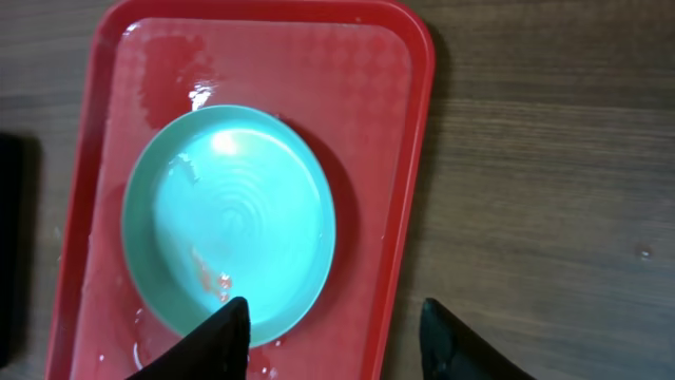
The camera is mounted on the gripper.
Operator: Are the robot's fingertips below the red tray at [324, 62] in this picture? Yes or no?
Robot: Yes
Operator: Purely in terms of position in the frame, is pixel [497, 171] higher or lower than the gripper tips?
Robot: Higher
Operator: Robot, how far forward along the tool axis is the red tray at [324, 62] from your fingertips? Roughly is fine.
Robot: 8 in
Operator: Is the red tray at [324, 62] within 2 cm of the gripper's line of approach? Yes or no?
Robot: No
